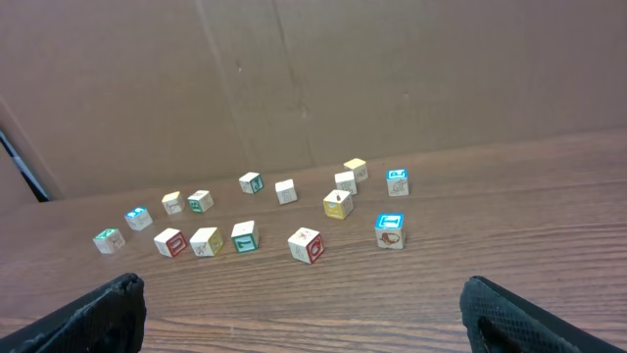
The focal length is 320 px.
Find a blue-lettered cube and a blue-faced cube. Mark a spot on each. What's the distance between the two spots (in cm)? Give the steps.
Blue-lettered cube: pixel (245, 235), depth: about 43.5 cm
Blue-faced cube: pixel (388, 226), depth: about 37.3 cm
Offset in the image plane: about 18.2 cm
Depth offset = 43.5 - 37.3 = 6.2 cm
Straight-line distance = sqrt(offset in the image plane^2 + depth offset^2) = sqrt(18.2^2 + 6.2^2) = 19.2 cm
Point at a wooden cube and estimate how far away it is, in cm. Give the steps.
Position in the image: (306, 240)
Edge pixels: (294, 257), (319, 232)
Size in pixels = sqrt((319 - 294)^2 + (257 - 232)^2) = 35 px
Real size: about 4.5 cm
Distance = focal length * real size / size in pixels = 320 * 4.5 / 35 = 41.1 cm
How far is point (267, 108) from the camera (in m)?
0.629
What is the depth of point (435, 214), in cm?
42.3
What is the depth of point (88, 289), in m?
0.455
